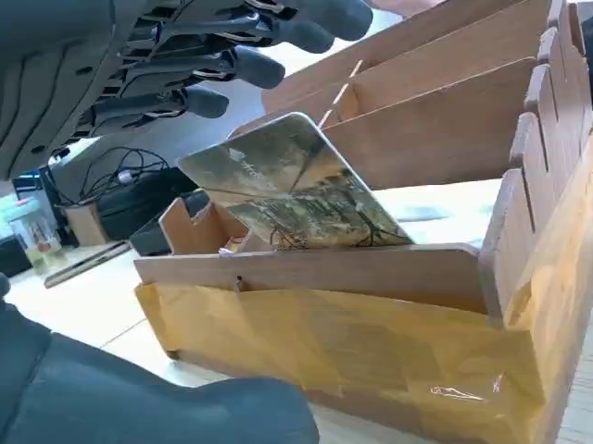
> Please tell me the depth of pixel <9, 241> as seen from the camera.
around 1.033 meters
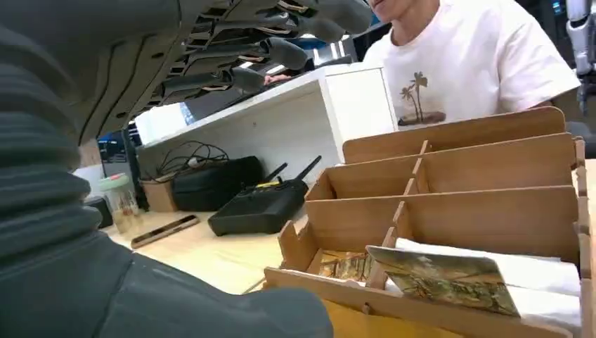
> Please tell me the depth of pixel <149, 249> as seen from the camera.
around 0.641 meters
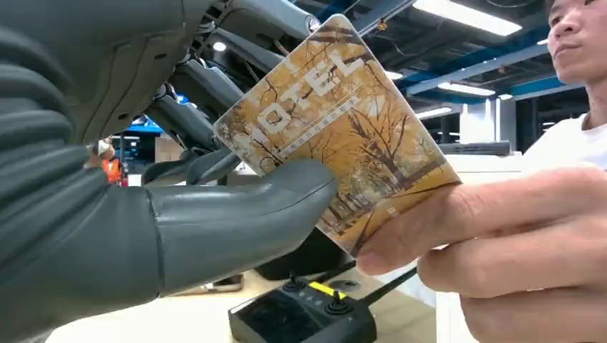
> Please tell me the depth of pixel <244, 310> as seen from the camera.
around 0.400 meters
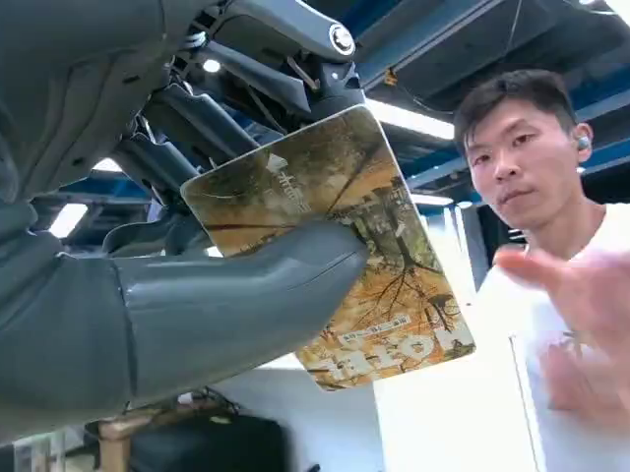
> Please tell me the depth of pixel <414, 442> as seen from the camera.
around 0.301 meters
